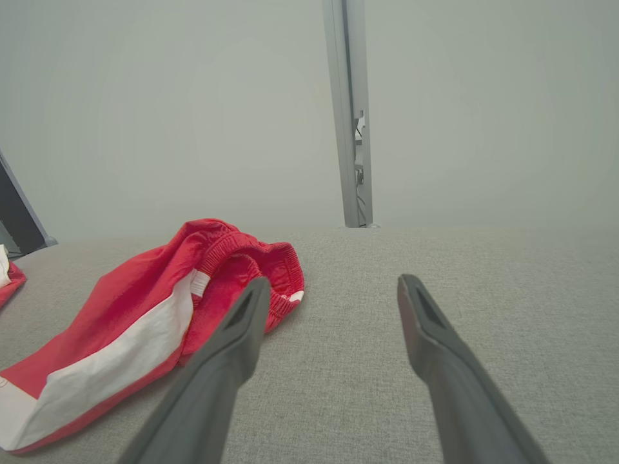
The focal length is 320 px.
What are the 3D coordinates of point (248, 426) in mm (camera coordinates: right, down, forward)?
(-41, 131, 206)

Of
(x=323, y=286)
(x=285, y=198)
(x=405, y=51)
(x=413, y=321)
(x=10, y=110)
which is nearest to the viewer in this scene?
(x=413, y=321)

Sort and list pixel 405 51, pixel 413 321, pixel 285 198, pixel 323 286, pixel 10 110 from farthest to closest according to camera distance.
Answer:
1. pixel 10 110
2. pixel 285 198
3. pixel 405 51
4. pixel 323 286
5. pixel 413 321

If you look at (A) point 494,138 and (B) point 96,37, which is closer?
(A) point 494,138

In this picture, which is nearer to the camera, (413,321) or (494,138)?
(413,321)

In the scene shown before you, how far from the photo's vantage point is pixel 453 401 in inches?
2.45

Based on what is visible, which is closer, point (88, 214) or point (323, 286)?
point (323, 286)

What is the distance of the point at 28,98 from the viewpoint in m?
0.843

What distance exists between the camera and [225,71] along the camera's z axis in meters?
0.706

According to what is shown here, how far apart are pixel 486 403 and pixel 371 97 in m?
0.684

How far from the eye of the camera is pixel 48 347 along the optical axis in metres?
0.297

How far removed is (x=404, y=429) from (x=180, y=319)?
182 millimetres

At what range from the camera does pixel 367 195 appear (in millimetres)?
759

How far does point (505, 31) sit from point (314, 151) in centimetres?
41.6

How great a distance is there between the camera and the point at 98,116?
2.697 feet

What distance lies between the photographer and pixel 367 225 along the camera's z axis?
2.592ft

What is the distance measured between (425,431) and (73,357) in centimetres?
24.4

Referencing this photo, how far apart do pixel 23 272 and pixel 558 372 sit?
0.676 metres

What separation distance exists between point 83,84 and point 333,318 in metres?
0.864

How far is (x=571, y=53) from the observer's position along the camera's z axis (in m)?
0.541

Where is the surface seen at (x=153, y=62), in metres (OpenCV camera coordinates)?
(-0.338, -0.367, 0.734)

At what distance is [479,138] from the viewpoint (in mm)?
641

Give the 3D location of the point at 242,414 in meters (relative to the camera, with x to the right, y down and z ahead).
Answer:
(-0.046, 0.127, 0.214)
